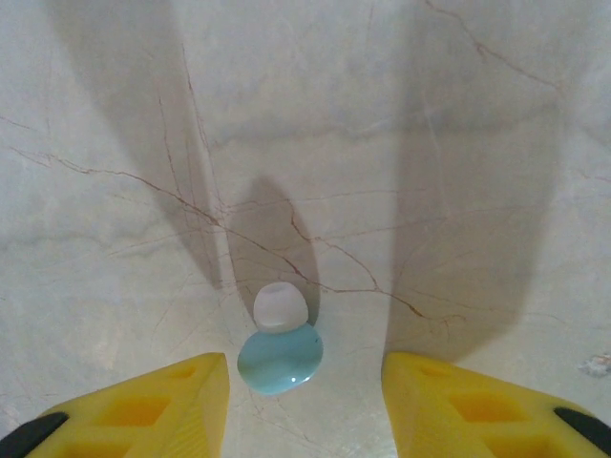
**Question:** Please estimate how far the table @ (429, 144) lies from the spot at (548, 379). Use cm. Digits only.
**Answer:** 5.9

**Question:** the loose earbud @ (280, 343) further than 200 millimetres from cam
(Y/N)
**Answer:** N.

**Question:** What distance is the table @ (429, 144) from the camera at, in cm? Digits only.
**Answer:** 7.0

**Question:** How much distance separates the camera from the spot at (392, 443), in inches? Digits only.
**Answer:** 3.9

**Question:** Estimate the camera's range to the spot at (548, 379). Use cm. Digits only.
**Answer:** 8.2

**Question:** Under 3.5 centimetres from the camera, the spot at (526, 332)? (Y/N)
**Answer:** N.

